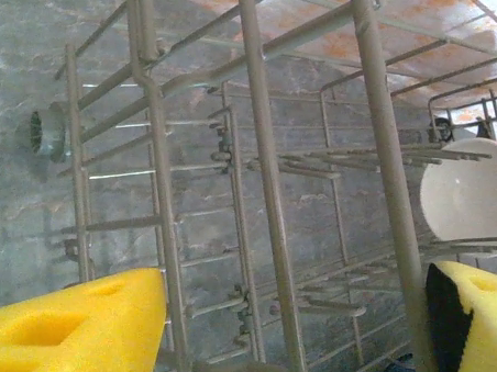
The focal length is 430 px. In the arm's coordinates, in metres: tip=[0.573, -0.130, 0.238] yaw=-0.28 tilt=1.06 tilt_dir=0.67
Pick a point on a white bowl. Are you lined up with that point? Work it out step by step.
White bowl: at (479, 196)
Where the gripper would land if lowered vertically: (21, 285)
Error right in the image ~ 0.366 m
Error up in the image ~ 0.078 m
Image right, in the arm's axes = (cos(yaw), sin(yaw)) = (cos(-0.28), sin(-0.28)) = (0.961, -0.276)
Image up, in the arm's axes = (-sin(yaw), cos(yaw)) = (0.276, 0.961)
Move = error right * image right + error up * image up = 0.366 * (0.961, -0.276) + 0.078 * (0.276, 0.961) = (0.373, -0.026) m
New position = tip + move = (0.573, -0.130) + (0.373, -0.026) = (0.946, -0.156) m
Distance to move = sqrt(0.373**2 + (-0.026)**2) = 0.374 m
Lined up (within 0.02 m)? 0.374 >= 0.02, so no
